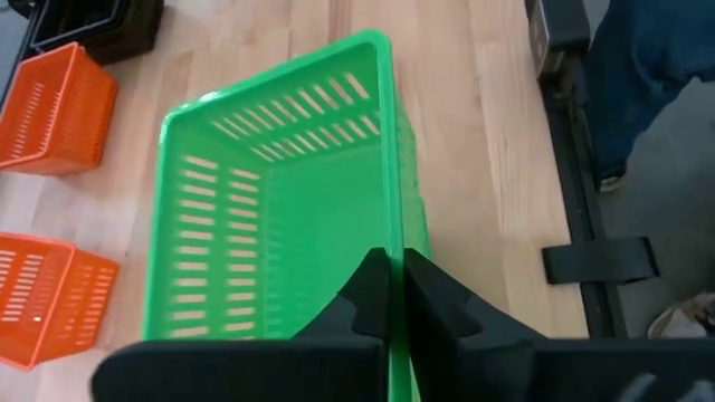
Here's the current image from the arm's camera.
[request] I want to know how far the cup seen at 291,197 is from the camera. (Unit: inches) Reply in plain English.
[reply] I'd need a view that shows the cup, and this one doesn't.
[request] Range to the surface at 324,180 in inches? Reply in plain English.
[reply] The camera sees the surface at 324,180 at a depth of 7.1 inches.
[request] Camera distance of the green basket seen at 279,212 in inches? Reply in plain English.
[reply] The green basket seen at 279,212 appears at a camera distance of 7.4 inches.
